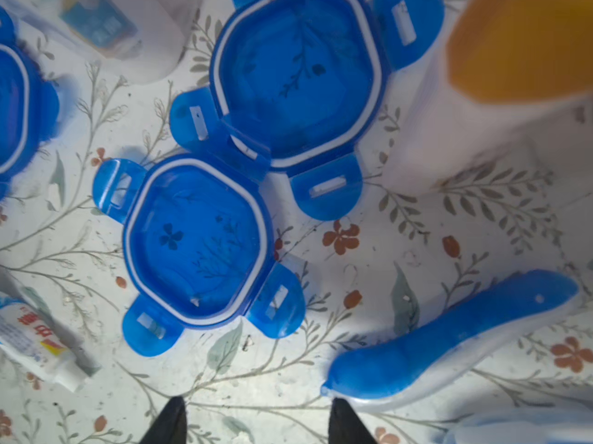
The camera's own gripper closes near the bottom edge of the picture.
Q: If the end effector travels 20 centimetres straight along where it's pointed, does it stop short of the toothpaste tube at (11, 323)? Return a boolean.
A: false
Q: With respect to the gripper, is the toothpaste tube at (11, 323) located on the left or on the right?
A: left
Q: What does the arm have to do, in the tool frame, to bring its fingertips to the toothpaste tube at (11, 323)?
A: left by 15.5 centimetres, down by 4.0 centimetres, forward by 8.6 centimetres
